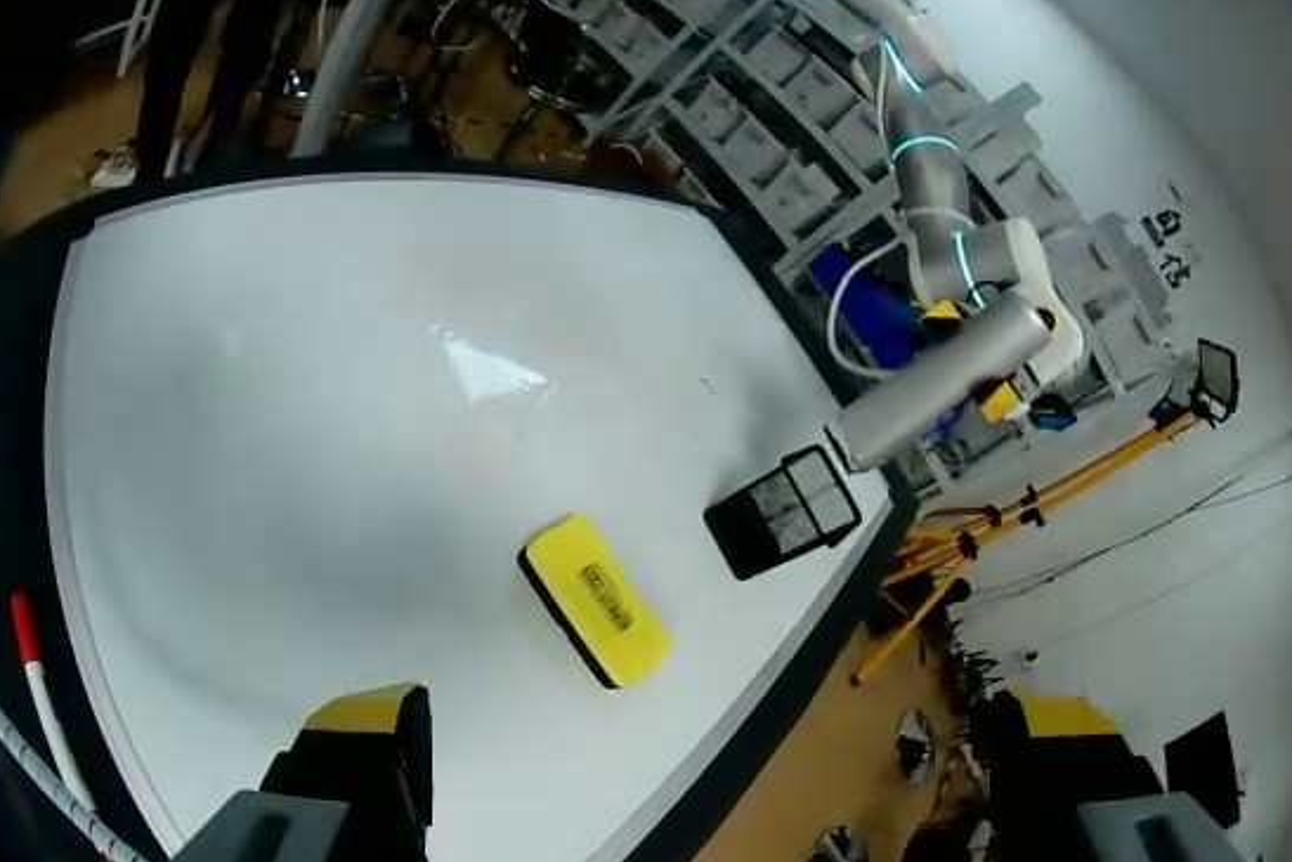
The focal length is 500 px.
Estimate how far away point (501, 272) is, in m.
0.40
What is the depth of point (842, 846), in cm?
130.9
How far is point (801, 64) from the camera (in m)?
1.62
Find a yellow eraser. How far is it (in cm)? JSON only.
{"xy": [570, 565], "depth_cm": 29.5}
